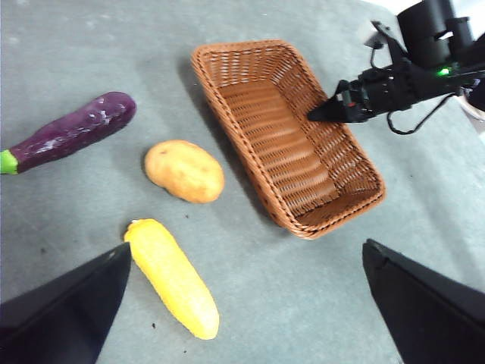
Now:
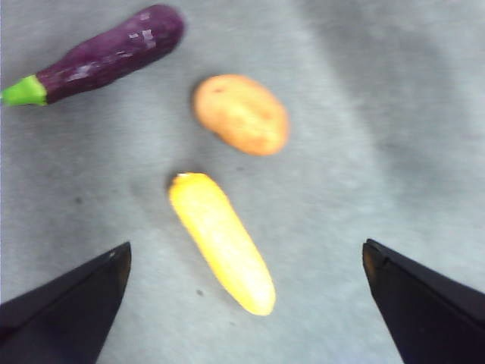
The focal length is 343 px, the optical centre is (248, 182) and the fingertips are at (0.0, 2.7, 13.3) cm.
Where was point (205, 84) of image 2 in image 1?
[153, 149]
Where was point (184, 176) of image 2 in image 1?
[136, 222]
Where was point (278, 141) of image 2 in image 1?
[216, 189]
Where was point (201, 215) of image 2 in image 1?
[151, 252]
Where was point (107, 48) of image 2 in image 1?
[71, 126]
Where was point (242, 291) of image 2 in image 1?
[190, 316]
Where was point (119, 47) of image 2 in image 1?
[80, 124]
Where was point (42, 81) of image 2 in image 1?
[15, 154]
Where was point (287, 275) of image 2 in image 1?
[233, 305]
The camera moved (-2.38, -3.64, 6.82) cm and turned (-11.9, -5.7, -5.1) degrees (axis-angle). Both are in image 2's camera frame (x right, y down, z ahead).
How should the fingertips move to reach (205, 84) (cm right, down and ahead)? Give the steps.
Match in image 1: (153, 149)
Lens distortion: small
Without the rotation = (153, 149) rotated by (11.9, 5.7, 5.1) degrees = (192, 69)
Disparity in y = 69 − 84 = -15 px
Pixels from centre = 69 − 182 = -113 px
Depth = (focal length × move down − pixels from centre × move ahead) / disparity = (343 × (-3.64) − (-113) × 6.82) / (-15) = (-1248.52 − (-770.66)) / (-15) = -477.86 / (-15) = 31.9 cm
Right of the camera = (x − centre x) × depth / focal length = (205 − 248) × 31.9 / 343 = -4.0 cm
Down from the camera = (y − centre y) × depth / focal length = (84 − 182) × 31.9 / 343 = -9.1 cm
Offset = (right, down, depth) − fingertips = (-4.0, -9.1, 31.9) − (0.0, 2.7, 13.3) = (-4.0, -11.8, 18.6) cm
If I closed now, would that point be between the fingertips? no
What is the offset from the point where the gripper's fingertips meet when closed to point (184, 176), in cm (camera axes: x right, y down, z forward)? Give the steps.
Match in image 1: (136, 222)
Lens distortion: small
Without the rotation = (136, 222) rotated by (11.9, 5.7, 5.1) degrees = (173, 142)
Disparity in y = 142 − 176 = -34 px
Pixels from centre = 142 − 182 = -40 px
Depth = (focal length × move down − pixels from centre × move ahead) / disparity = (343 × (-3.64) − (-40) × 6.82) / (-34) = (-1248.52 − (-272.8)) / (-34) = -975.72 / (-34) = 28.7 cm
Right of the camera = (x − centre x) × depth / focal length = (184 − 248) × 28.7 / 343 = -5.4 cm
Down from the camera = (y − centre y) × depth / focal length = (176 − 182) × 28.7 / 343 = -0.5 cm
Offset = (right, down, depth) − fingertips = (-5.4, -0.5, 28.7) − (0.0, 2.7, 13.3) = (-5.4, -3.2, 15.4) cm
If I closed now, would that point be between the fingertips? no
